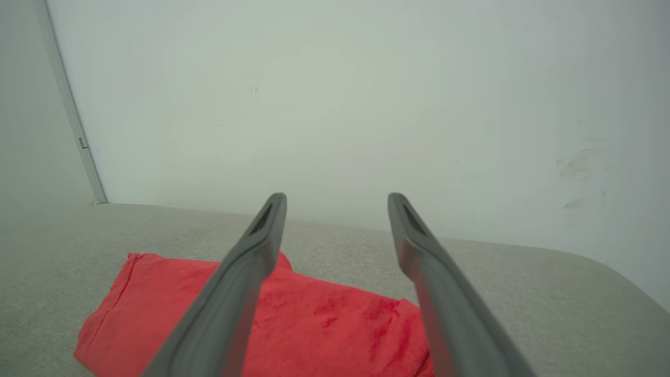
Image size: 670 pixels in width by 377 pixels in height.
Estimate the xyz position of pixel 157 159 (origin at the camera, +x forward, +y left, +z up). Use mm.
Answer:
(767, 537, 79)

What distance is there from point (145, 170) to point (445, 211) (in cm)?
89.2

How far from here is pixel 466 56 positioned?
502 millimetres

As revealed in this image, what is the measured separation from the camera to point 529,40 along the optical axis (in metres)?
0.47

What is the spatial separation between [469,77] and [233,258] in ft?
1.92

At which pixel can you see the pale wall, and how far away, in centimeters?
(366,103), 57.6 centimeters

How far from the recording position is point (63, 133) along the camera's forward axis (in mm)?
749

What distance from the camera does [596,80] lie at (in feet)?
1.51

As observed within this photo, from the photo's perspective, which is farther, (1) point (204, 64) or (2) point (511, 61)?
(1) point (204, 64)

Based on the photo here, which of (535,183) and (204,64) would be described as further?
(204,64)

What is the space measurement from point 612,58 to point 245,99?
773mm

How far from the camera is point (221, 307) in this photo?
0.06 meters

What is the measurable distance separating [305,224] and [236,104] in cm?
37.8

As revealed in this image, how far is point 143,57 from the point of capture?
2.189ft

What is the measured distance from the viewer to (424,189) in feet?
1.99

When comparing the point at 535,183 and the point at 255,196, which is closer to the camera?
the point at 535,183

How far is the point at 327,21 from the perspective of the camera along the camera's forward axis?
54.1cm

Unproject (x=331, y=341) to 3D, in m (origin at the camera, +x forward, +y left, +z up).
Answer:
(0.199, 0.001, -0.123)

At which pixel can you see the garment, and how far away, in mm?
(314,319), 221 mm
